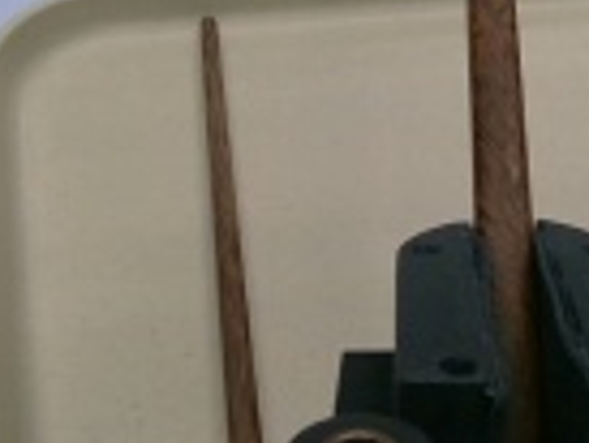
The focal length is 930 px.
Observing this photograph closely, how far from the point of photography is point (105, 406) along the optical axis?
0.587 feet

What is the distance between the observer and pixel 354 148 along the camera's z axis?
0.748 ft

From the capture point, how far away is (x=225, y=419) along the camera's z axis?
7.01 inches

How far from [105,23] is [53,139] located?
41 millimetres

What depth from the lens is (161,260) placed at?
0.203 m

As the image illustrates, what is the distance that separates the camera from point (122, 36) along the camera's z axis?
9.83 inches

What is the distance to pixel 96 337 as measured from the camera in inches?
7.44

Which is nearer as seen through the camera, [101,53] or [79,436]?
[79,436]

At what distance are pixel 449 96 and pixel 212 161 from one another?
0.066 metres

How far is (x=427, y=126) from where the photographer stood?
0.234 m

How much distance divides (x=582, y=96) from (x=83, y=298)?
0.139m

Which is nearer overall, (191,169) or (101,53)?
(191,169)

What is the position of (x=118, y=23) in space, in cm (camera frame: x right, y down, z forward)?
(-4.5, -5.1, 25.0)

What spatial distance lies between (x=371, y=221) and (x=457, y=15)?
84 millimetres

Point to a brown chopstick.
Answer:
(487, 36)

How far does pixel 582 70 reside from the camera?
0.253 m

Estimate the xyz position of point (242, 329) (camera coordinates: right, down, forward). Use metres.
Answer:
(-0.010, 0.022, 0.189)

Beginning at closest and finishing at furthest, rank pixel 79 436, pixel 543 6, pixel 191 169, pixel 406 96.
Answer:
pixel 79 436
pixel 191 169
pixel 406 96
pixel 543 6
